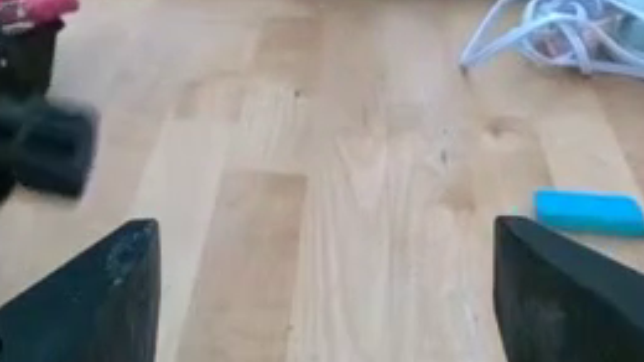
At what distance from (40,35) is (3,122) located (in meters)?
0.19

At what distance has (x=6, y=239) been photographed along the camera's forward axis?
1.335ft

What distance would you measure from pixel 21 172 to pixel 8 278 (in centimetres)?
9.4

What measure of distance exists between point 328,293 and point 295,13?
318mm

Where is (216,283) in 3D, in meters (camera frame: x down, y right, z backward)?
(0.049, -0.051, -0.388)

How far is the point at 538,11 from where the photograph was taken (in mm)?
584

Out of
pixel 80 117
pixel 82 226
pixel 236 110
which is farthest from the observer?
pixel 236 110

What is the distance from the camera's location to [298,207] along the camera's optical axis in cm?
44.0

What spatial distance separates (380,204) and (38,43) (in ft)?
0.77

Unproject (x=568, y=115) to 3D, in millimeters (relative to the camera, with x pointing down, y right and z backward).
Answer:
(-43, 157, -531)

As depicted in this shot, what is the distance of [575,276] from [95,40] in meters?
0.56

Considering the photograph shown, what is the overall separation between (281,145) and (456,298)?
6.04 inches

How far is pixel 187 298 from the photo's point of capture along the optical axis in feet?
1.25

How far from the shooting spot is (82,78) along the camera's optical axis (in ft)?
1.79

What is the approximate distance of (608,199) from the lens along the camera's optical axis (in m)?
0.44

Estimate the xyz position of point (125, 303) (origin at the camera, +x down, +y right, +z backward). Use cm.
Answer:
(1.3, -2.1, -8.5)

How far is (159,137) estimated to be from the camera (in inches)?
19.26

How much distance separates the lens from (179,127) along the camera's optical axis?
19.71 inches

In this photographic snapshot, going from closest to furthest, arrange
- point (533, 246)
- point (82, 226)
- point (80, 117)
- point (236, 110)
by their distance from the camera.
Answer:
point (533, 246), point (80, 117), point (82, 226), point (236, 110)

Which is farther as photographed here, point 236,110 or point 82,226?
point 236,110

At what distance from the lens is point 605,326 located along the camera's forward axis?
0.270 ft

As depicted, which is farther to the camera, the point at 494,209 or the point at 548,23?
the point at 548,23
